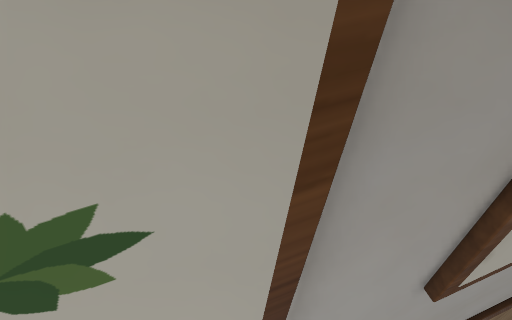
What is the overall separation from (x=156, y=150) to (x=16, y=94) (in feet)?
0.119

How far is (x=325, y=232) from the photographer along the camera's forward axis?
244 mm

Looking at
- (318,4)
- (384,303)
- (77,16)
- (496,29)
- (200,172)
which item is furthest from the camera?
(384,303)

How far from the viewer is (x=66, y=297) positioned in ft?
0.497

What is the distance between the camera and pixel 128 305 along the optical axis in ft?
0.570

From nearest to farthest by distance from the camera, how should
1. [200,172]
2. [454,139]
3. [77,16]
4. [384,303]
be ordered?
[77,16]
[200,172]
[454,139]
[384,303]

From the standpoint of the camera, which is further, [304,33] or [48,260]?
[48,260]

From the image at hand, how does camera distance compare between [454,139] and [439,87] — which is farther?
[454,139]

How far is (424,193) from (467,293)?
1.173 feet

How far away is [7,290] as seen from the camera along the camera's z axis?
5.32 inches

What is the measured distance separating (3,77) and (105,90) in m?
0.019

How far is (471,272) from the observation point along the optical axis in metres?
0.394

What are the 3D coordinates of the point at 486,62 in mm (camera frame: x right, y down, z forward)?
(90, -38, 187)

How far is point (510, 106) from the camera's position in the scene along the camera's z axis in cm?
22.6

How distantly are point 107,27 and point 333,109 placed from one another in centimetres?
7.1

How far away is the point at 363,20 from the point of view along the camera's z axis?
0.380 feet

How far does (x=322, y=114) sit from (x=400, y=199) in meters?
0.134

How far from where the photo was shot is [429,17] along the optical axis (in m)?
0.152

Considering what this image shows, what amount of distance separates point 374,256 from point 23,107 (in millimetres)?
256

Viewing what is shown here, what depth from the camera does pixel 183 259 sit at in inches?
6.52

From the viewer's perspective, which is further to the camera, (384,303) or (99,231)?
(384,303)

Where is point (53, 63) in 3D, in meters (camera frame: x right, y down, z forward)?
(-0.037, -0.018, 0.088)

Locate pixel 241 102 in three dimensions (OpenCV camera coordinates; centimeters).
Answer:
(-0.4, -1.4, 11.8)
